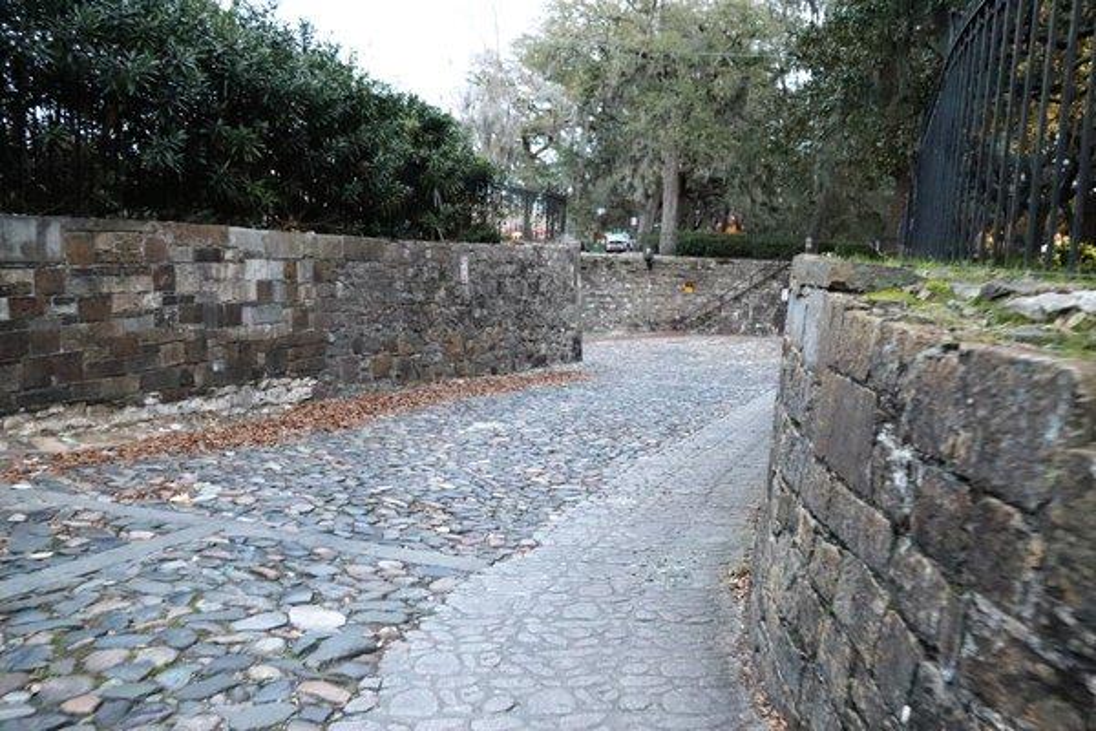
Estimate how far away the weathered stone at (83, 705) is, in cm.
300.2
